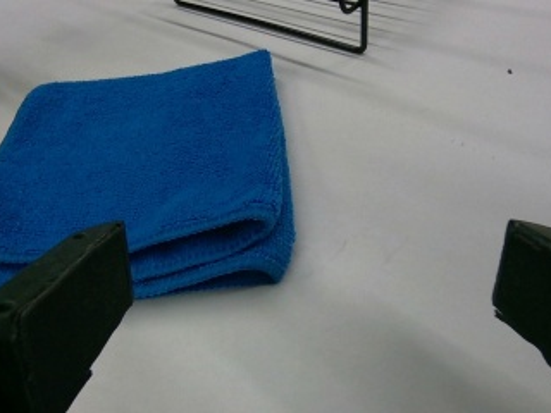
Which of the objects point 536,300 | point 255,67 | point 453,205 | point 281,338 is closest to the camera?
point 536,300

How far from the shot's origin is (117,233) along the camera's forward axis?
0.079m

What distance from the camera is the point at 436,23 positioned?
0.251 metres

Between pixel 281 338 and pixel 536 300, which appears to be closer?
pixel 536 300

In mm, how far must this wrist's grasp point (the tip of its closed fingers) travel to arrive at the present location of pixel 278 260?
38

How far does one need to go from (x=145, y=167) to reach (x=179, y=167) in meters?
0.019

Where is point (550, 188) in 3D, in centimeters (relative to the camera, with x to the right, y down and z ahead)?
(11.7, -0.8, 15.8)

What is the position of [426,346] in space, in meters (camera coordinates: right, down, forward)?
(0.052, 0.048, 0.128)

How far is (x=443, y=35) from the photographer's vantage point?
0.241 meters

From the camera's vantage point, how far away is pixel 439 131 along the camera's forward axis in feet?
0.621

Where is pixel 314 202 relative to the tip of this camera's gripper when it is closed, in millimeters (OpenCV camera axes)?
(9, -8, 62)

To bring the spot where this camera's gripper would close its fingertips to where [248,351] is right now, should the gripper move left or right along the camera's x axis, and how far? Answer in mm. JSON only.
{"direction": "left", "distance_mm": 19}

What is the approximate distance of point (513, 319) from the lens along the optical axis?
3.34 inches

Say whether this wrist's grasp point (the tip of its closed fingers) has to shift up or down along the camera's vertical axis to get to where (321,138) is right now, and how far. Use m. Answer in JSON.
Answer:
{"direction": "up", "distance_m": 0.043}

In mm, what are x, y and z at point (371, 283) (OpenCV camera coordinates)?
(37, 30, 146)

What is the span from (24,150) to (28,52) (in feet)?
0.586

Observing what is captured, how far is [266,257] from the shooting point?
0.144 m

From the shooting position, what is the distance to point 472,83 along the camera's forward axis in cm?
20.8

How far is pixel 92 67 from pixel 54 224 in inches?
6.74

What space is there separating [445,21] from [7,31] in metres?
0.401

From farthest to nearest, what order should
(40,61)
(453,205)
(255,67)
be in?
(40,61)
(255,67)
(453,205)

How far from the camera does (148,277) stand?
153 mm

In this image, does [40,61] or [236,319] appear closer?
[236,319]

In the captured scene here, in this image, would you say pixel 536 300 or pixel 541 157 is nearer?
pixel 536 300

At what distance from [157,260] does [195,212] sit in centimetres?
2.5

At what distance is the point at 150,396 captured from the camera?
0.433 feet
